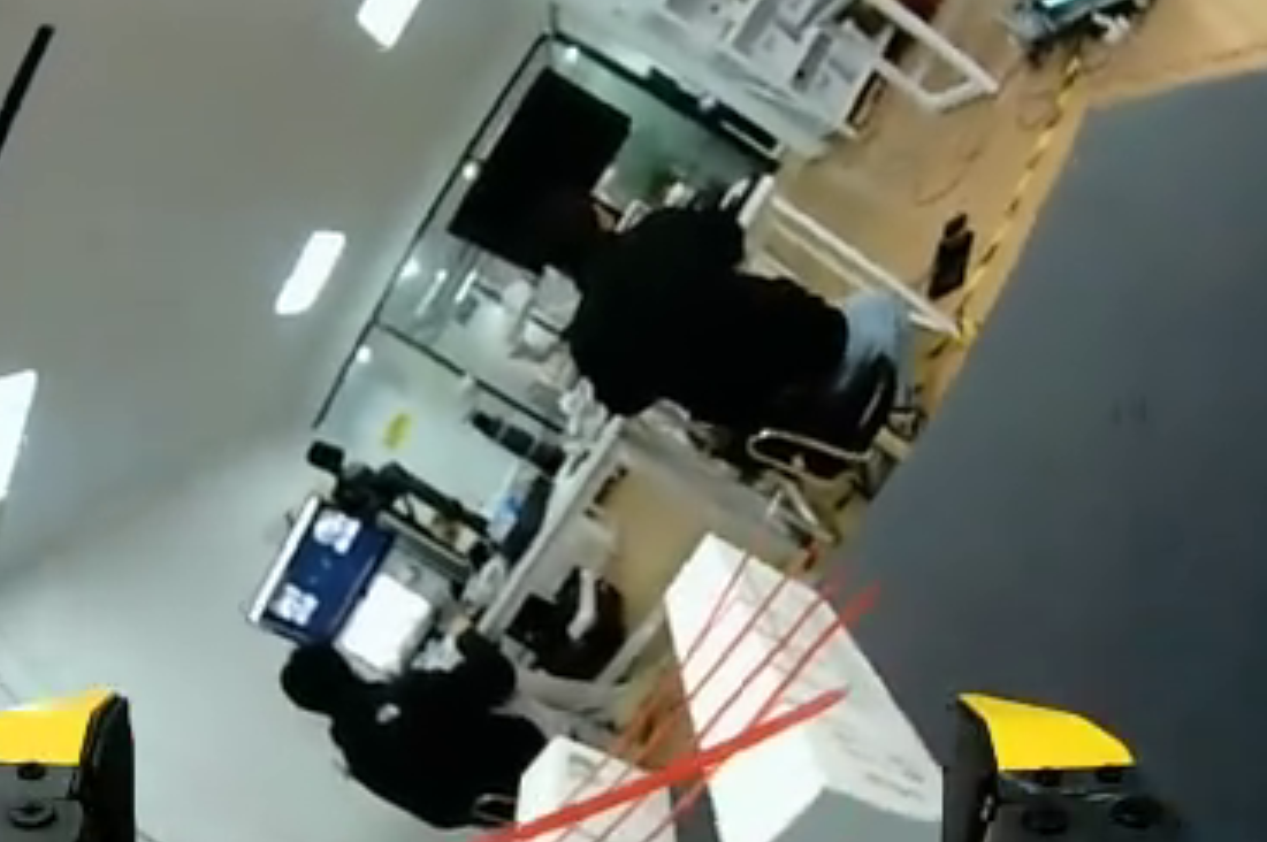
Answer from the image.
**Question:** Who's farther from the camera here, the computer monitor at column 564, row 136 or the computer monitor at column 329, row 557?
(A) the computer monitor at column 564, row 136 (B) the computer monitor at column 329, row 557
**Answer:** (B)

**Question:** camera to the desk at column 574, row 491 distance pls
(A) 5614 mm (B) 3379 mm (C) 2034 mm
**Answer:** (C)

